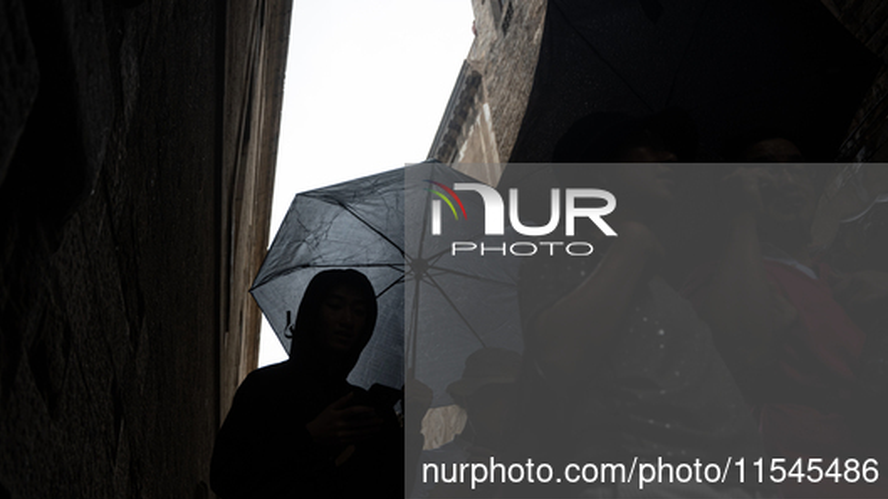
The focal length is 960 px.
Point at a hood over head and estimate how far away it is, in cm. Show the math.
Location: (313, 321)
Endpoints: (313, 367), (348, 269)
Size in the image = √((348 - 313)² + (367 - 269)²) = 104 px
True size ≈ 25.2 cm
Distance = focal length × true size / size in the image = 960 × 25.2 / 104 = 232.6 cm
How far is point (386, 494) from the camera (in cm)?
210.0
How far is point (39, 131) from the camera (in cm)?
111.6
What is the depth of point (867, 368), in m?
1.40
